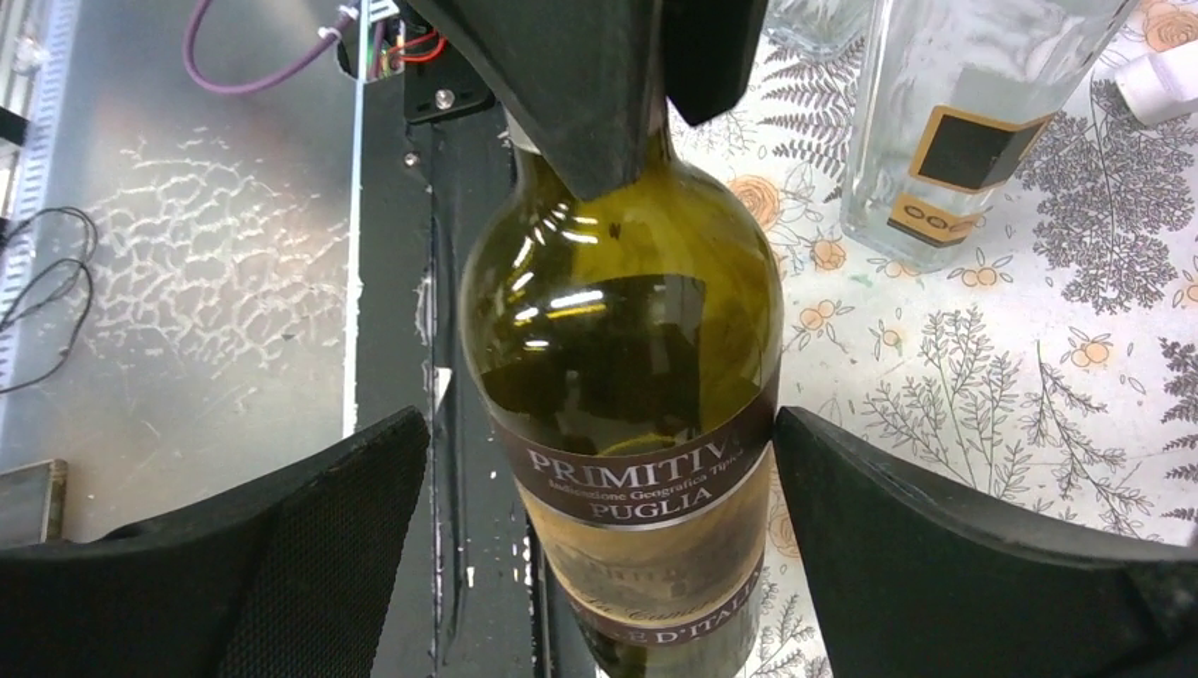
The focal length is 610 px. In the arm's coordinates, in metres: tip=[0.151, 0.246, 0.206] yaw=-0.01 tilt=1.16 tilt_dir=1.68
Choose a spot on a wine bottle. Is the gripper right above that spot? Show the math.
Wine bottle: at (622, 304)
Going straight down, the gripper lands at: (601, 421)
Offset right in the picture: about 0.016 m
Offset up in the picture: about 0.015 m
Picture right, in the arm's axes = (cos(yaw), sin(yaw)) = (cos(-0.01), sin(-0.01)) = (1.000, -0.010)
Picture up, in the arm's axes = (-sin(yaw), cos(yaw)) = (0.010, 1.000)
Move = offset right * picture right + offset up * picture up = 0.016 * (1.000, -0.010) + 0.015 * (0.010, 1.000) = (0.016, 0.015) m
New position = tip + move = (0.151, 0.246) + (0.016, 0.015) = (0.167, 0.261) m
Length of the move = sqrt(0.016^2 + 0.015^2) = 0.022 m
Lined up (within 0.02 m)? 0.022 >= 0.02, so no
